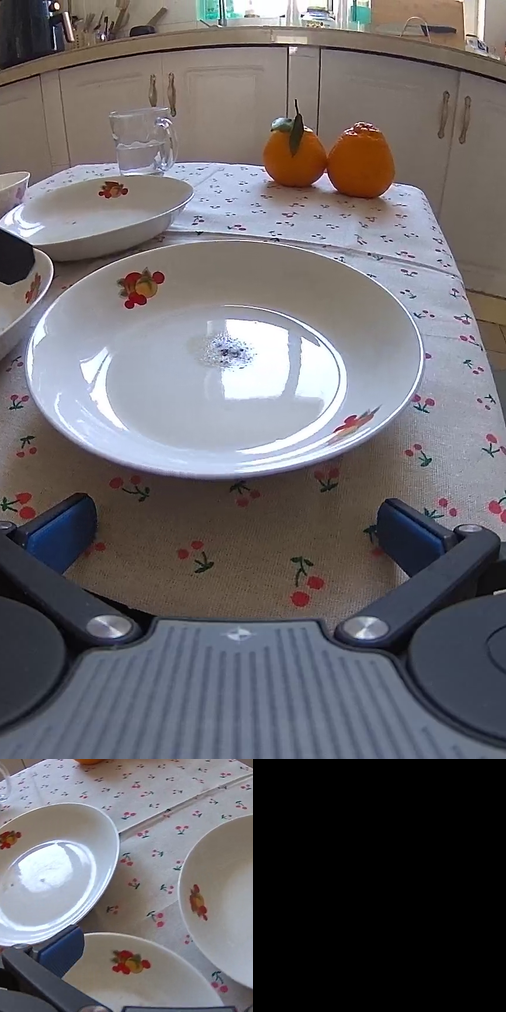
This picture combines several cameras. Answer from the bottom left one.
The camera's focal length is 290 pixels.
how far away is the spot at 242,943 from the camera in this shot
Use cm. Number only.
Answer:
21.7
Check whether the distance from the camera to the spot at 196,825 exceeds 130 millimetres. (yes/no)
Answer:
yes
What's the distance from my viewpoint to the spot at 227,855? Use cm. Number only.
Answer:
25.4
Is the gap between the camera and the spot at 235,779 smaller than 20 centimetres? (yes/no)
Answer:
no
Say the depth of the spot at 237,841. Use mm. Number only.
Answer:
256
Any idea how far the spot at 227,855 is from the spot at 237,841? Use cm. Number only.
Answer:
1.9
